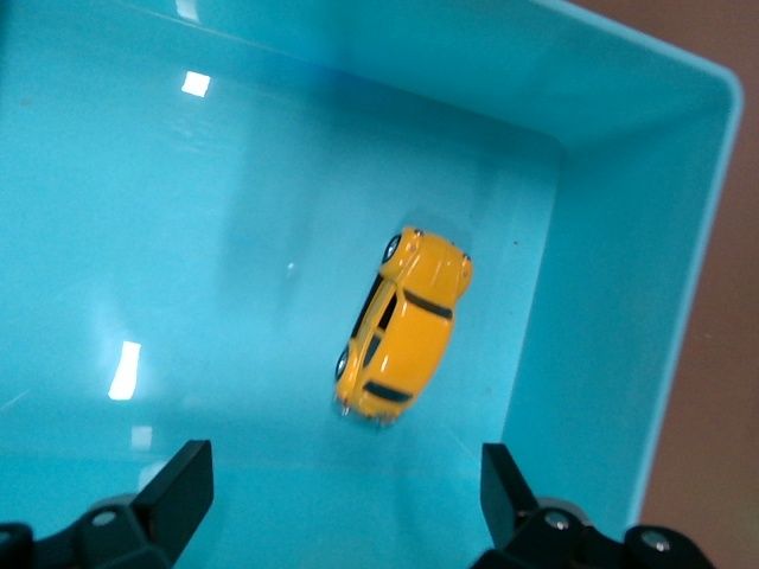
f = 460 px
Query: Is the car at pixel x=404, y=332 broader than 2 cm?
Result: Yes.
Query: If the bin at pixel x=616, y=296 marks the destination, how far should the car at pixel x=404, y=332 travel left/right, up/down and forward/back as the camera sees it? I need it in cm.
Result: Right by 10.8 cm / up by 1.9 cm / back by 0.7 cm.
